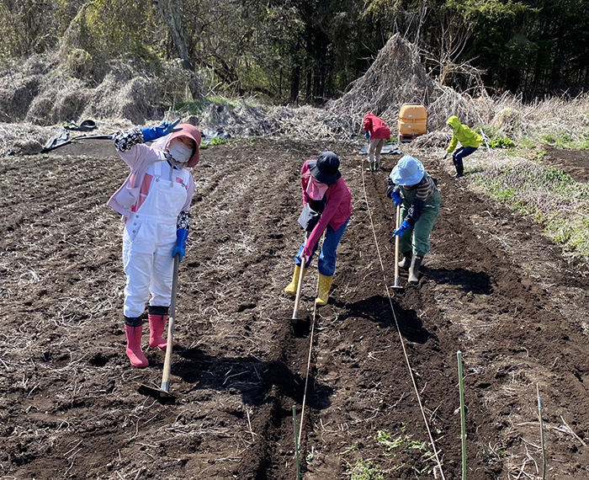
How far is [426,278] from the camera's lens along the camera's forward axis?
6.16 m

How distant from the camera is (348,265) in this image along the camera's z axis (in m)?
6.44

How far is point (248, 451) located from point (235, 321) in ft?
5.91

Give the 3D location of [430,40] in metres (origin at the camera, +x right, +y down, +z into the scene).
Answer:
(6.04, -8.88, 22.91)

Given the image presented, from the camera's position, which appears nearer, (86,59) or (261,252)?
(261,252)

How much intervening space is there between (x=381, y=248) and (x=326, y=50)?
20349 millimetres

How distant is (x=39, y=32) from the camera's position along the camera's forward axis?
821 inches

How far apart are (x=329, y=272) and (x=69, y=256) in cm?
329

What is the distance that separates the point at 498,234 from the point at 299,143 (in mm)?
8036

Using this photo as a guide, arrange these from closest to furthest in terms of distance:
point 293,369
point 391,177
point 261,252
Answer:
point 293,369
point 391,177
point 261,252

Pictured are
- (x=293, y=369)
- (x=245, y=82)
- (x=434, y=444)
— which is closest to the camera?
(x=434, y=444)

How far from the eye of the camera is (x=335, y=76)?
25.0 m

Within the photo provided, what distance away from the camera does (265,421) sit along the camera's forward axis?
11.9ft

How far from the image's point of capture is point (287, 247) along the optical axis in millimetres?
7074

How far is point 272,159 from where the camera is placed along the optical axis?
12.4m

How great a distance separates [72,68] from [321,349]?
1674 cm

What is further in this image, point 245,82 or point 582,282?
point 245,82

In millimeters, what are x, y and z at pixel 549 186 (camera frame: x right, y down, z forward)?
(4539, -953, 9188)

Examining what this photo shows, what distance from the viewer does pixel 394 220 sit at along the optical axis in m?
8.11

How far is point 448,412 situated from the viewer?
3.91 metres

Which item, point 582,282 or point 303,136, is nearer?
point 582,282

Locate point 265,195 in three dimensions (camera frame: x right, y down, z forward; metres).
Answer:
(-0.52, -0.80, 9.30)

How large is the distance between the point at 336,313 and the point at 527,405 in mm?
1967
